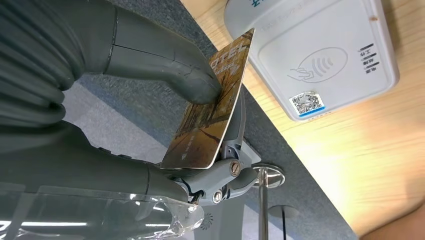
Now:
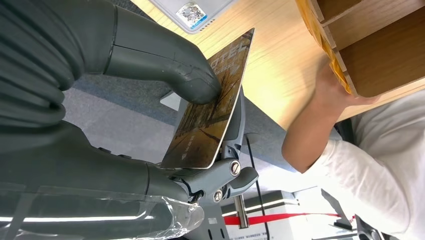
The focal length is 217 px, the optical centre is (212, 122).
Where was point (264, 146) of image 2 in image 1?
[301, 225]
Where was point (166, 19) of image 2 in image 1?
[266, 98]
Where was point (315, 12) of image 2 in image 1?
out of view
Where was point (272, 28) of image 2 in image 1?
[390, 129]
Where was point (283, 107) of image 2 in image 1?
[366, 212]
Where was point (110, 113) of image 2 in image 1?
[153, 150]
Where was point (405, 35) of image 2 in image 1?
out of view
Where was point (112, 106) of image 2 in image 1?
[156, 145]
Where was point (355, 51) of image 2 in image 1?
out of view
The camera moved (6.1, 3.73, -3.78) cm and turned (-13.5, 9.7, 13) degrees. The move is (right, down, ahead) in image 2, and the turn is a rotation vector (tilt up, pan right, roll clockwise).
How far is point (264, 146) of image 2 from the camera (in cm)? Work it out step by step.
In image 1: (301, 225)
Lens distortion: small
Without the rotation = (301, 225) rotated by (13.5, -9.7, -13) degrees = (269, 149)
Shift in x = 269 − 264 = 5 px, too small to triangulate
Estimated depth ≈ 270.7 cm
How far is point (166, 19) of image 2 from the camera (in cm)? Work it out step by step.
In image 1: (266, 98)
Lens distortion: small
Without the rotation = (266, 98) rotated by (13.5, -9.7, -13) degrees = (218, 37)
Shift in x = 218 − 166 = 52 px
Pixels from centre = 218 − 212 = 6 px
Depth = (focal length × move right − pixels from centre × move ahead) / shift = (217 × 6.1 − 6 × (-3.78)) / 52 = (1323.7 − (-22.68)) / 52 = 1346.38 / 52 = 25.9 cm
